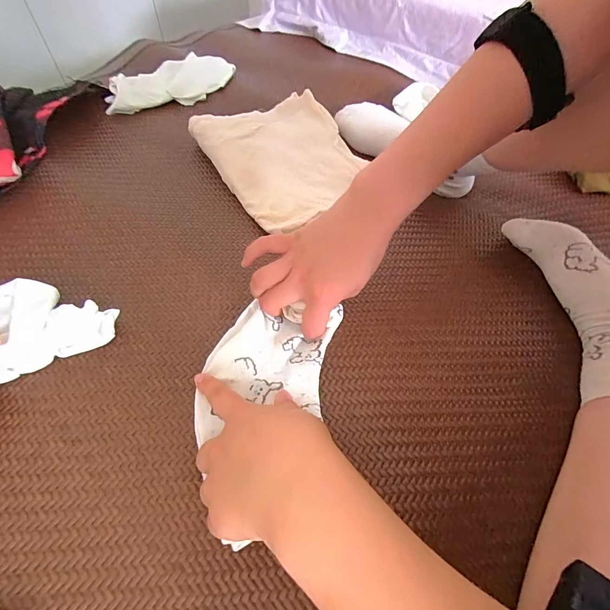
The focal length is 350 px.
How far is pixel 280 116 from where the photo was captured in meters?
0.497

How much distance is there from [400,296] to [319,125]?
0.934 feet

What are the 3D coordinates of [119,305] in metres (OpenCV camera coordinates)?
(-0.180, 0.001, 0.338)

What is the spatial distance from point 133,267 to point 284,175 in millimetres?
211

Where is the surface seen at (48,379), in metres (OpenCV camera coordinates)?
(-0.215, 0.063, 0.292)

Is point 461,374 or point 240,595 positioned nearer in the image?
point 240,595

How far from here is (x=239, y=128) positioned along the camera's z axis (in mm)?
456

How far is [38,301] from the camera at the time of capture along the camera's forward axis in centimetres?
31.3

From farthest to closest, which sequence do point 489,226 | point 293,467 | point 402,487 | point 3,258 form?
point 489,226 > point 3,258 > point 402,487 > point 293,467

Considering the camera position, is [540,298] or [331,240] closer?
[331,240]

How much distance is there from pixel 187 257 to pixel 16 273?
0.169 m

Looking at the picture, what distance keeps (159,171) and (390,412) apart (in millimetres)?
413

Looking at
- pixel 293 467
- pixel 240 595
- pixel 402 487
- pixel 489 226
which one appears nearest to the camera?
pixel 293 467

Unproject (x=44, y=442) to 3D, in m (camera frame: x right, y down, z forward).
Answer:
(-0.197, 0.103, 0.263)

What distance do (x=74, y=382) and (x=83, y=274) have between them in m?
0.122

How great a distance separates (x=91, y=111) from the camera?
1.724 ft

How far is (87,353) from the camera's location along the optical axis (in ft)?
1.004

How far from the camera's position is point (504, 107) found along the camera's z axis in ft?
0.767

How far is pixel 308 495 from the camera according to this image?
14.9cm

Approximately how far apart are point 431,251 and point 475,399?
0.175 m

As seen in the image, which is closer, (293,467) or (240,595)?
(293,467)

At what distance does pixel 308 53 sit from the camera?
72.3 cm

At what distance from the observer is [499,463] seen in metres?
0.275
